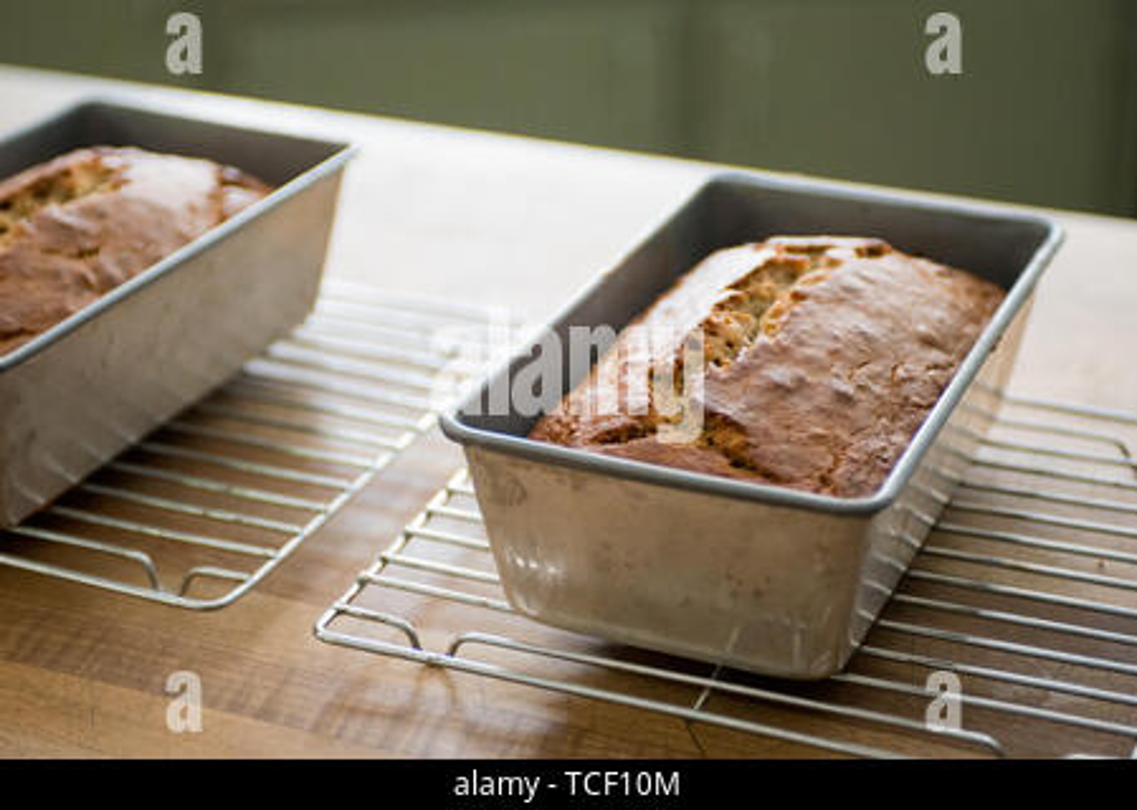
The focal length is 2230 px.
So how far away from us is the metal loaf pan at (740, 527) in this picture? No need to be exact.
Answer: Maybe 63 centimetres.
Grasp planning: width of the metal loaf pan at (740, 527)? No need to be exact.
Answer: That'd be about 13 centimetres.
